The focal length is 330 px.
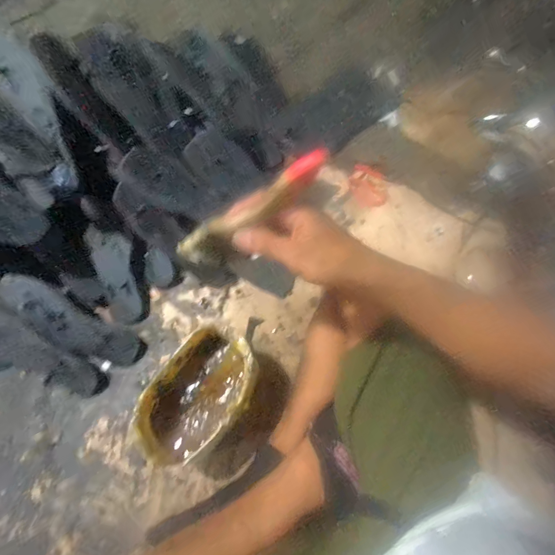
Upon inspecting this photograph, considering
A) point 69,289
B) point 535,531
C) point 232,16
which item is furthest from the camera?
point 232,16

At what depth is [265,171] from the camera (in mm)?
682

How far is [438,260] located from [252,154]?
431 millimetres

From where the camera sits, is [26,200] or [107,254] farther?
[107,254]

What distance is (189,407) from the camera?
53.8 cm

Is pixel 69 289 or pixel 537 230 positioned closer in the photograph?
pixel 69 289

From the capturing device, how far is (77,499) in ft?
1.717

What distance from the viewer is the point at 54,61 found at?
1.591ft

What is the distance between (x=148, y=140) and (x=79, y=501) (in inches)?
23.44

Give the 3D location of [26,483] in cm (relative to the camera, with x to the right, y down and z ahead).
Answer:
(-39.6, 32.6, 52.4)

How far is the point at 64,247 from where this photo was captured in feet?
1.875

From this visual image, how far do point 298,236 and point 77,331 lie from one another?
19.28 inches

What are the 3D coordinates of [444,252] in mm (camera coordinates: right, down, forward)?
(341, -51, 676)

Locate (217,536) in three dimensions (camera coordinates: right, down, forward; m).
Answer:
(-0.075, 0.324, 0.415)

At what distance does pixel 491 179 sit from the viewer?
0.738 m

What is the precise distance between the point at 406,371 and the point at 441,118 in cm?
62.2

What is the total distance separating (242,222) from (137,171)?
0.340m

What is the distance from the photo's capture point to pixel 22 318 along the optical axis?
56.6 centimetres

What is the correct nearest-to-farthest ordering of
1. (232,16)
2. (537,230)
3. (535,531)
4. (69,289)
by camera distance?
(535,531) < (69,289) < (537,230) < (232,16)

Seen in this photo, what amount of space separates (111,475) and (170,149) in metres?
0.553

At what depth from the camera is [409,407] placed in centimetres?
41.8

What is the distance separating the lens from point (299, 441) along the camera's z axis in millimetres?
482

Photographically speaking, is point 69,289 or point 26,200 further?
point 69,289
